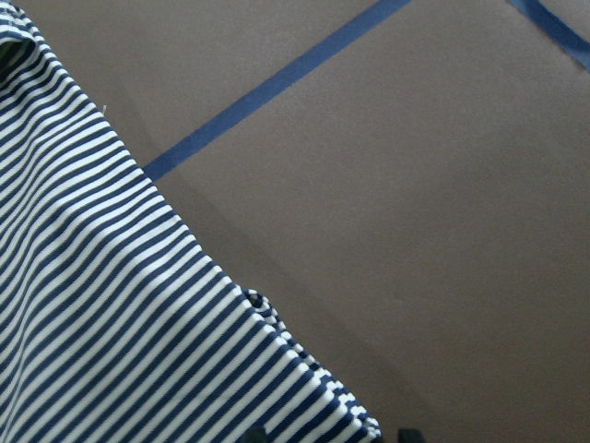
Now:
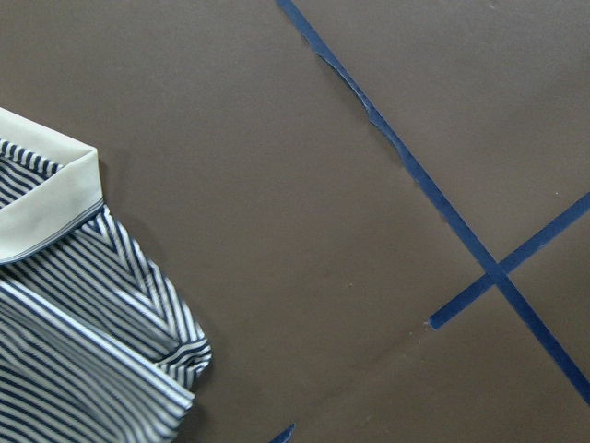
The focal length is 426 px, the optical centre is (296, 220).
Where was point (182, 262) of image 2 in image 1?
out of view
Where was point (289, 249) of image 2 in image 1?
out of view
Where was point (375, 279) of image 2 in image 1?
out of view
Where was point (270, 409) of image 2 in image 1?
out of view
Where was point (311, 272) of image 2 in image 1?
out of view
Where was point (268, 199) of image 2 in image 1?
out of view
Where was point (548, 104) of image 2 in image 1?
out of view
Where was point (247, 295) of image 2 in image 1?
out of view
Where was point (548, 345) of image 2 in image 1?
out of view
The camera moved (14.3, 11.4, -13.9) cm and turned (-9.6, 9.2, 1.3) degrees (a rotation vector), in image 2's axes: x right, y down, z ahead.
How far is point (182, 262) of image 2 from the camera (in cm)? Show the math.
Match in image 1: out of view, so can't triangulate
Estimated depth ≈ 30.5 cm
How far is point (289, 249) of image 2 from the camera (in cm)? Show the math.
Match in image 1: out of view, so can't triangulate
Estimated depth ≈ 30.6 cm
